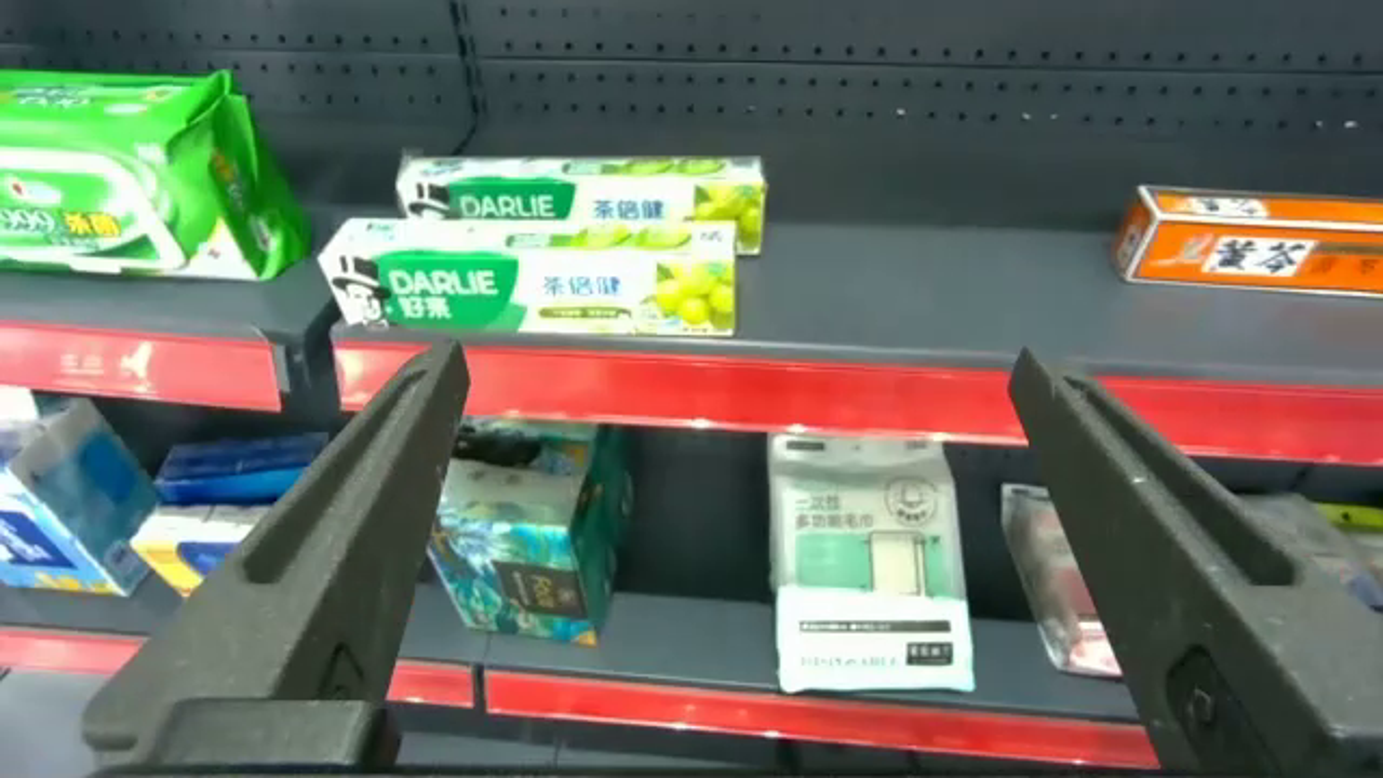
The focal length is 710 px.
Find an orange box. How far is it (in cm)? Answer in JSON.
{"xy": [1202, 236], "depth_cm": 39.0}
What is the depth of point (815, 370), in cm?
36.6
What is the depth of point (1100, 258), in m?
0.43
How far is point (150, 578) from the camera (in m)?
0.84
